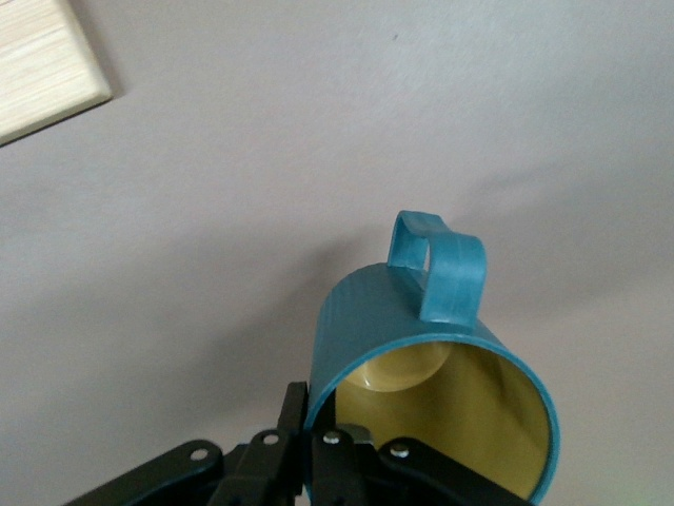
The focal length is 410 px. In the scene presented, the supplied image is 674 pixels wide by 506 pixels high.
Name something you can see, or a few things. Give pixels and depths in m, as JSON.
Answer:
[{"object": "cup", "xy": [431, 369], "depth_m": 0.211}]

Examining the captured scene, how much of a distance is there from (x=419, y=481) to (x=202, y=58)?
26.3 centimetres

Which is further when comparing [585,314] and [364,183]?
[585,314]

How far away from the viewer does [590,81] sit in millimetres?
262

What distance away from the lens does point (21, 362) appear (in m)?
0.307

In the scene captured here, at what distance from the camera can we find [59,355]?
0.306 metres

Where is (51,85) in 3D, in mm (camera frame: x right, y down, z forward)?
(-176, -103, 246)

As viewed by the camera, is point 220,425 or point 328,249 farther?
point 220,425

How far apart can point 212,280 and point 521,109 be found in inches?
9.52

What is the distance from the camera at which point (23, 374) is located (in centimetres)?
31.0

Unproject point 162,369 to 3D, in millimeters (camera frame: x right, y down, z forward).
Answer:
(-135, 88, 310)

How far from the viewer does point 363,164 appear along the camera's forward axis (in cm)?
27.4

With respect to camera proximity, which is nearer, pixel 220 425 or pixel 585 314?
pixel 585 314

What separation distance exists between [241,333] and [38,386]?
16.6 centimetres

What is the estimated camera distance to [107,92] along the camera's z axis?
0.847ft

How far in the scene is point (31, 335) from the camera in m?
0.302

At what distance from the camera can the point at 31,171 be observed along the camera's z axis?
0.273 m

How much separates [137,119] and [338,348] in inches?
8.71
